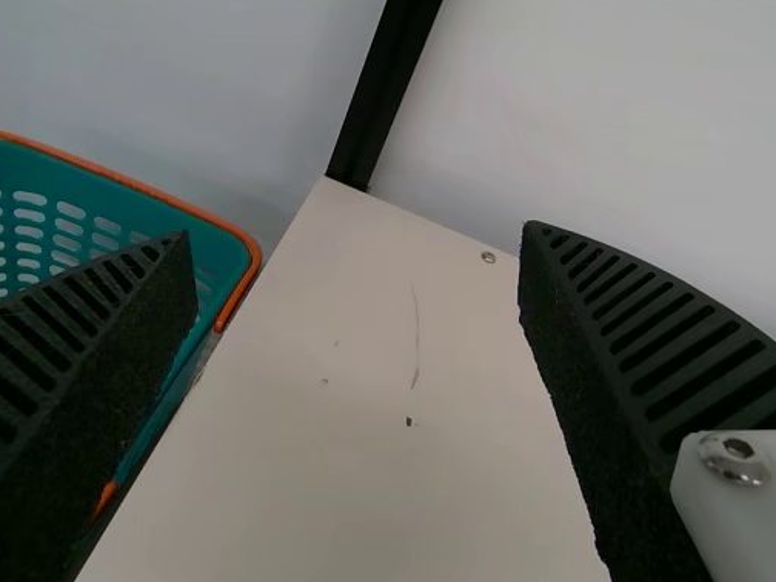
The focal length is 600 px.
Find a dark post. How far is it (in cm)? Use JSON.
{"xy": [411, 26], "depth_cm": 46.7}
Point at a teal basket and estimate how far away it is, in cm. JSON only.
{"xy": [93, 173], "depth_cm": 49.0}
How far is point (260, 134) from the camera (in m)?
0.590
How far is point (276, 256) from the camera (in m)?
0.442
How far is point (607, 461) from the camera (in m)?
0.087
